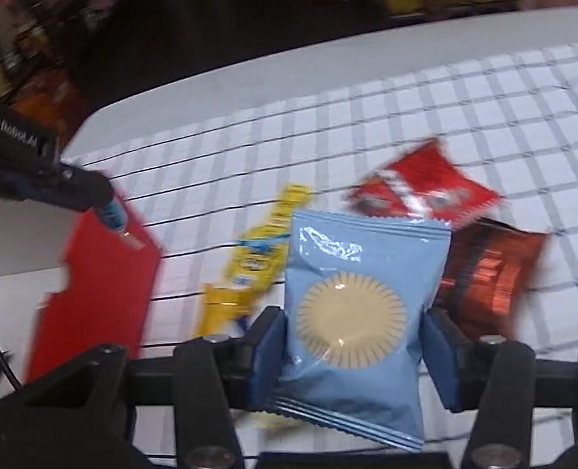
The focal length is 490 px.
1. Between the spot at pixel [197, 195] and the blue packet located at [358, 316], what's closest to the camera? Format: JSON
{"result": "blue packet located at [358, 316]"}
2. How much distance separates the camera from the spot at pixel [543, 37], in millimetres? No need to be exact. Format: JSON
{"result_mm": 494}
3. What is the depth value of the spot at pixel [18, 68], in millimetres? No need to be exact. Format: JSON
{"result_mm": 2383}
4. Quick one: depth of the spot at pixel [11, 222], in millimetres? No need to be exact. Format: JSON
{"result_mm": 442}
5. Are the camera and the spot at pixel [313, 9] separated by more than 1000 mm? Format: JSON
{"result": true}
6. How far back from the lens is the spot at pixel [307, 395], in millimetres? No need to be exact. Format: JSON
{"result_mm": 134}
